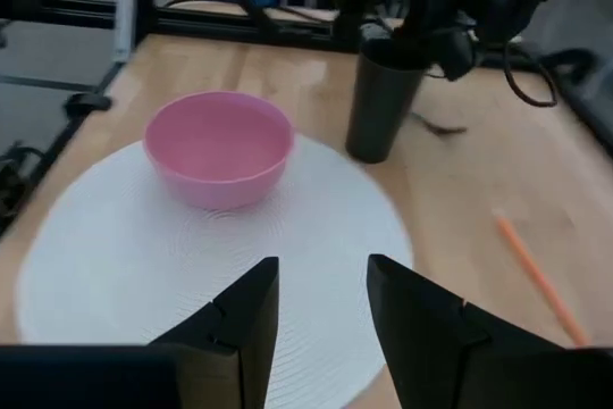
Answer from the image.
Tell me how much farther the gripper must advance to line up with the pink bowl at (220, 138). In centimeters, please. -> Approx. 33.2cm
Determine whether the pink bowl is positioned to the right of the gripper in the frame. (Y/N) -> N
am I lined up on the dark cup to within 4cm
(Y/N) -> N
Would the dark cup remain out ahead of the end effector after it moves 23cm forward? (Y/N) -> Y
